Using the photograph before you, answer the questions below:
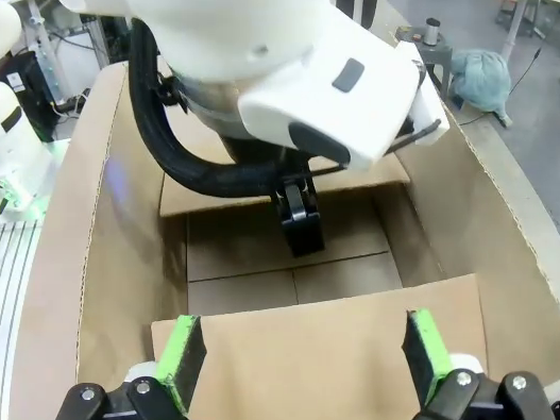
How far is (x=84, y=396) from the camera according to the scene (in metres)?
0.087

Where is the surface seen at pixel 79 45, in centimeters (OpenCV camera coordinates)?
(-137.9, -113.1, 225.4)

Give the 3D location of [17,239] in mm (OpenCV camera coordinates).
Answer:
(-394, 45, 489)

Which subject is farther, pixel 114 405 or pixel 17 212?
pixel 17 212

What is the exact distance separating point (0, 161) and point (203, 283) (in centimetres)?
34.1

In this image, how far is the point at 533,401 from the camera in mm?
75

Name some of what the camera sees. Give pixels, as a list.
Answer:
- box (104, 238)

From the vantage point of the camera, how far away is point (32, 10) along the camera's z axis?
6.262ft

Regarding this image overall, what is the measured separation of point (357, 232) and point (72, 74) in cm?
263.1

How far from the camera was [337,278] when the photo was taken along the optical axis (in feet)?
1.357

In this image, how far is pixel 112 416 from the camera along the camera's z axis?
8.6cm

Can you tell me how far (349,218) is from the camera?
0.456 m

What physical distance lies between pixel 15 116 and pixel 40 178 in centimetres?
10.0

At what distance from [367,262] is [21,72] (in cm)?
242.4

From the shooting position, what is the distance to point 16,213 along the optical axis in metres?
0.499

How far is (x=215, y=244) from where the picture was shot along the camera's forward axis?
453 millimetres
